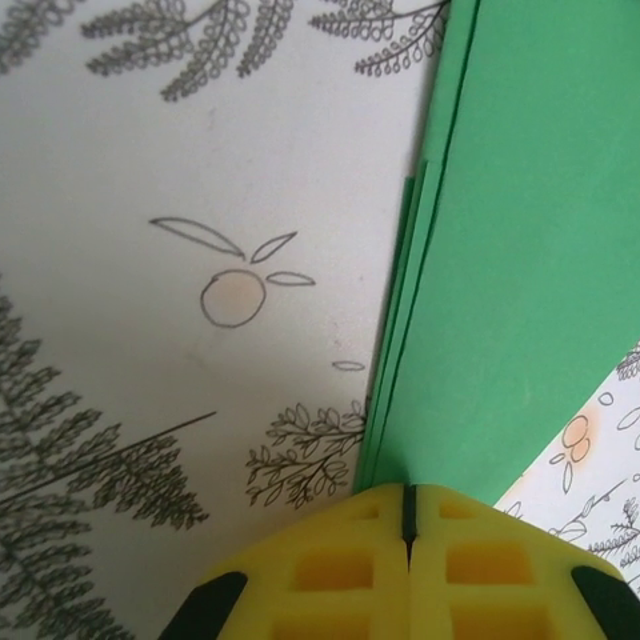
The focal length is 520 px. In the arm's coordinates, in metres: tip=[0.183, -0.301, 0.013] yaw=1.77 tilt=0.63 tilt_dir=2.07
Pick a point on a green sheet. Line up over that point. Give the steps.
Green sheet: at (575, 186)
Where the gripper would land: (400, 504)
Offset right in the picture: about 0.041 m
Offset up in the picture: about 0.056 m
Picture right, in the arm's axes = (cos(yaw), sin(yaw)) = (cos(1.77), sin(1.77)) = (-0.198, 0.980)
Picture up, in the arm's axes = (-sin(yaw), cos(yaw)) = (-0.980, -0.198)
Move = offset right * picture right + offset up * picture up = 0.041 * (-0.198, 0.980) + 0.056 * (-0.980, -0.198) = (-0.063, 0.029) m
New position = tip + move = (0.183, -0.301) + (-0.063, 0.029) = (0.120, -0.272) m
Distance to move = sqrt((-0.063)^2 + 0.029^2) = 0.069 m
Lined up already (within 0.02 m)? 0.069 >= 0.02, so no
